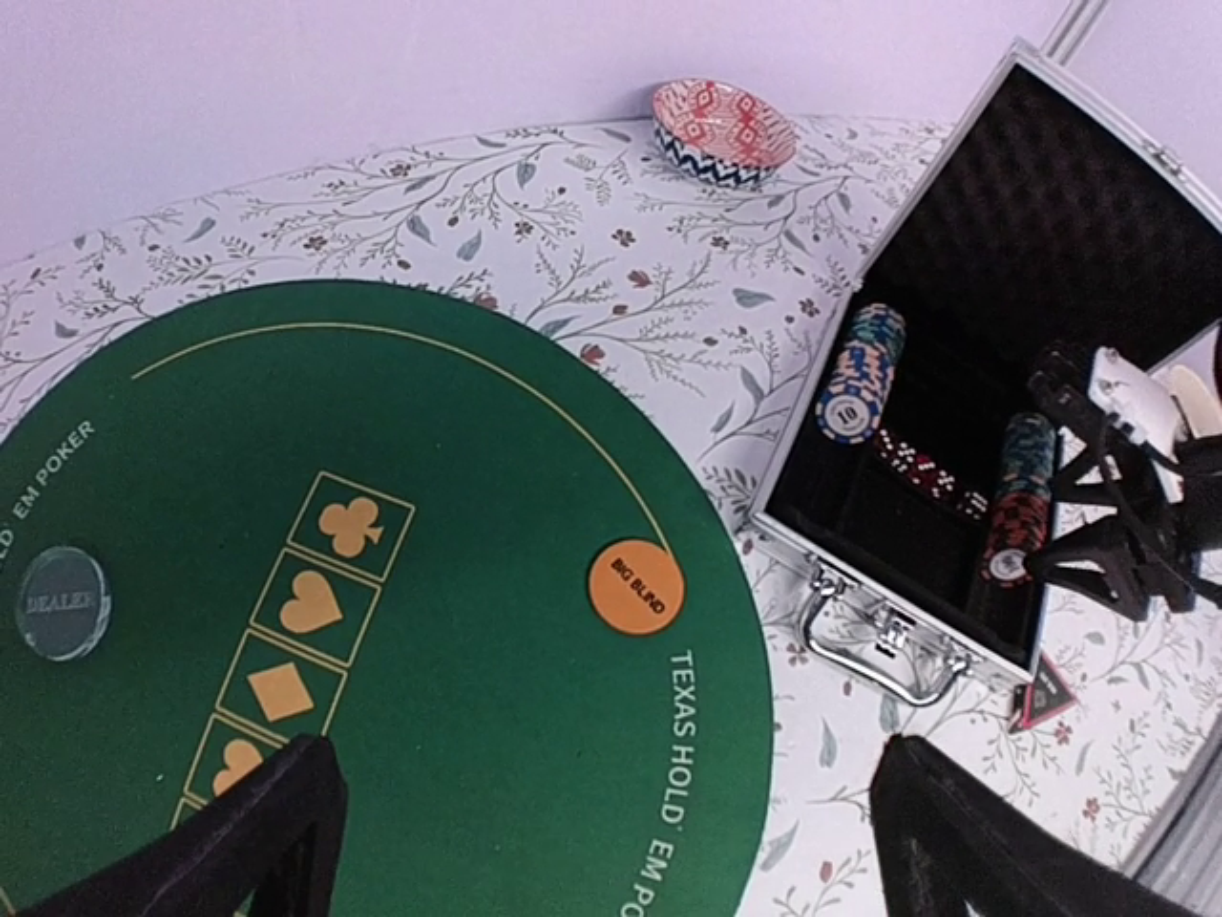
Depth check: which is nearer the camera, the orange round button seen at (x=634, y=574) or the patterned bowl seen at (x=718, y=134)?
the orange round button
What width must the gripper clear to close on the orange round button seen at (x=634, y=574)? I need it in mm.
~49 mm
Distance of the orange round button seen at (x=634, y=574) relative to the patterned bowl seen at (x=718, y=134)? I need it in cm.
~38.1 cm
